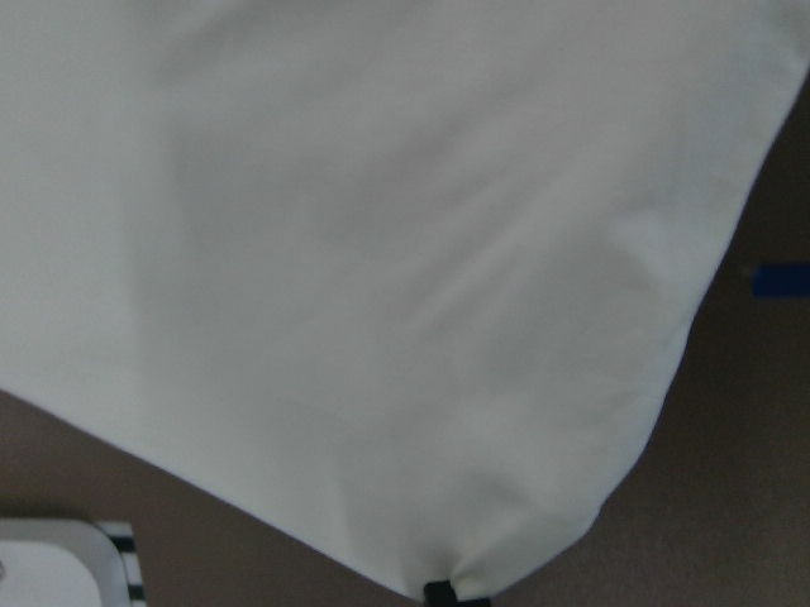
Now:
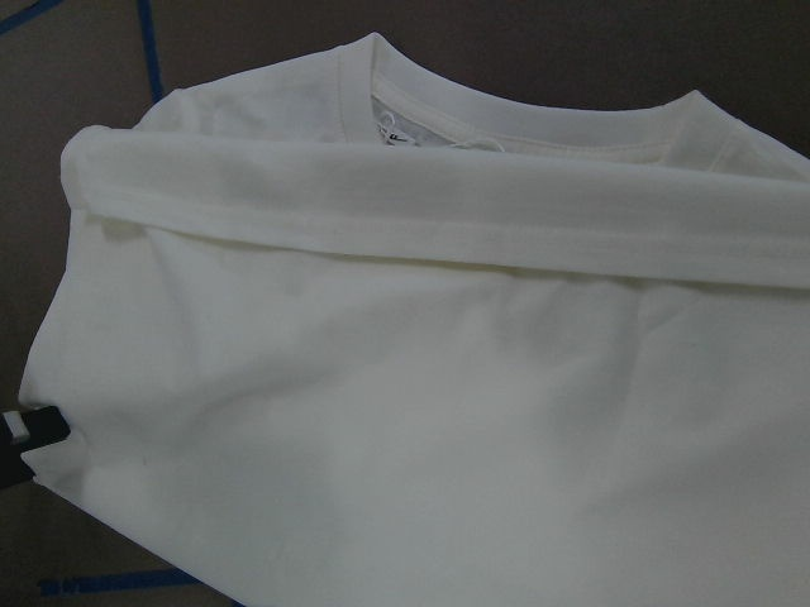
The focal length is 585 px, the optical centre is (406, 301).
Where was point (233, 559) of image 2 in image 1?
out of view
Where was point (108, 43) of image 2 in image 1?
out of view
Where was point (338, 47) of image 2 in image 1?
out of view
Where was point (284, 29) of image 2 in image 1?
out of view
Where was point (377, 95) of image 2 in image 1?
out of view
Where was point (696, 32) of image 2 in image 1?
out of view
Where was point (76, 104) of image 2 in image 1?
out of view
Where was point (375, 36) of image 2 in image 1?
out of view
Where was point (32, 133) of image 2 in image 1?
out of view
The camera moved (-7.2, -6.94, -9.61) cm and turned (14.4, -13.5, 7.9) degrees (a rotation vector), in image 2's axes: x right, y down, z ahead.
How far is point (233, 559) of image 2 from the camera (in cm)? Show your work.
Same point in image 1: out of view, so can't triangulate
Estimated depth: about 30.9 cm
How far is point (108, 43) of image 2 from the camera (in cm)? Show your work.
Same point in image 1: out of view, so can't triangulate
Estimated depth: about 38.3 cm
